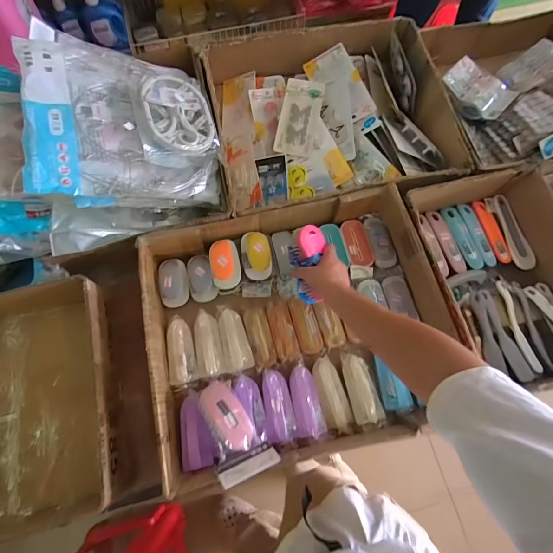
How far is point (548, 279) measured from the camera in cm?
78.3

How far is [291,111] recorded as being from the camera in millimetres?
853

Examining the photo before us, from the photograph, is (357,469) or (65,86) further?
(357,469)

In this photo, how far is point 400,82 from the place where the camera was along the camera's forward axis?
90.3cm

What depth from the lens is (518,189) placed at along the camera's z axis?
2.667ft

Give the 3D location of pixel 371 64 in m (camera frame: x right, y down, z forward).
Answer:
(0.266, -0.595, 0.957)

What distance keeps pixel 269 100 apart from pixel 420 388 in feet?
2.578

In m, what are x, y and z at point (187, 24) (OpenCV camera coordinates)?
(-0.473, -1.334, 1.788)

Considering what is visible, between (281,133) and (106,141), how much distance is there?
0.406 m

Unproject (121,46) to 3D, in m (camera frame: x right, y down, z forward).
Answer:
(-0.779, -1.153, 1.688)

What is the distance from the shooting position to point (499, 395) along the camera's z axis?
1.050ft

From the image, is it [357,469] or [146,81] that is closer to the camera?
[146,81]

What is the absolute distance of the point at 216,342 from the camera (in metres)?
0.743

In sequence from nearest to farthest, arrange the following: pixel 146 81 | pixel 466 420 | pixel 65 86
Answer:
1. pixel 466 420
2. pixel 65 86
3. pixel 146 81

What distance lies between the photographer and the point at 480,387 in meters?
0.340

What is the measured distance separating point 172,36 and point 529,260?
1961 mm

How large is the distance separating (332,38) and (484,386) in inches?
36.92

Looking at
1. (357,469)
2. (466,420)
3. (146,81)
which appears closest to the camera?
(466,420)

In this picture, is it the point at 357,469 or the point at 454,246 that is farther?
the point at 357,469

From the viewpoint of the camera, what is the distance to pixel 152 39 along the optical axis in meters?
1.750

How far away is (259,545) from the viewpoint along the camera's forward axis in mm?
936

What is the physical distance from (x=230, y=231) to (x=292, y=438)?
0.449 m

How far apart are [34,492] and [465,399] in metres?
0.803
